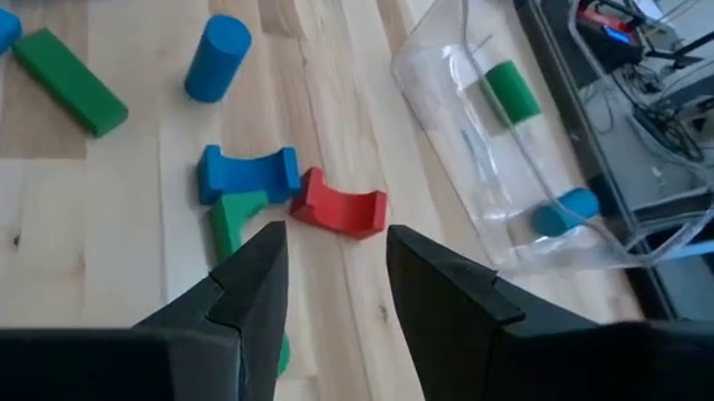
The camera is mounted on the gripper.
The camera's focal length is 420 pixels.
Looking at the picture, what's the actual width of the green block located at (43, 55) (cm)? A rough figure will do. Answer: 3cm
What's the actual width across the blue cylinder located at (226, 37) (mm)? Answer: 27mm
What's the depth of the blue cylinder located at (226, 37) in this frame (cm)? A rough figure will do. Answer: 26cm
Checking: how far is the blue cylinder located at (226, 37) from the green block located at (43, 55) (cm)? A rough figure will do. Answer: 11cm
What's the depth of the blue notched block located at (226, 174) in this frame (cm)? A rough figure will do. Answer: 28cm
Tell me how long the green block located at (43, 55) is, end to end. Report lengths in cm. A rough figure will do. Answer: 8cm
